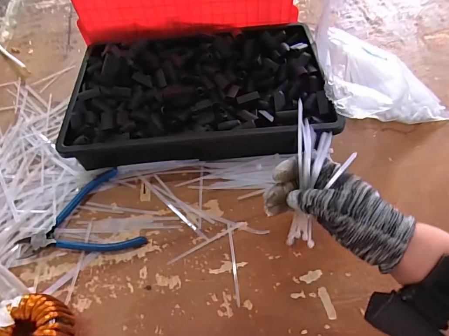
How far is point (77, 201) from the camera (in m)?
0.421
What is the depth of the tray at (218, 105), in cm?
50.0
